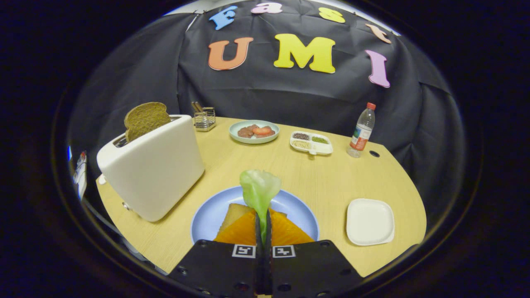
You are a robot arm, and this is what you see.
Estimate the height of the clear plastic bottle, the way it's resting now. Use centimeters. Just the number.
22.8
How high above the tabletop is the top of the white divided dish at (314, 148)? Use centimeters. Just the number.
1.5
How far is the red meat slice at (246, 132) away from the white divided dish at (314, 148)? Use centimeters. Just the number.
26.9
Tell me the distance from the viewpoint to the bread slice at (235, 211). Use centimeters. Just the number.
18.2
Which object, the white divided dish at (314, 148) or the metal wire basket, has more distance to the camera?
metal wire basket
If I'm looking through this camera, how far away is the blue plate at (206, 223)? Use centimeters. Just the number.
17.5
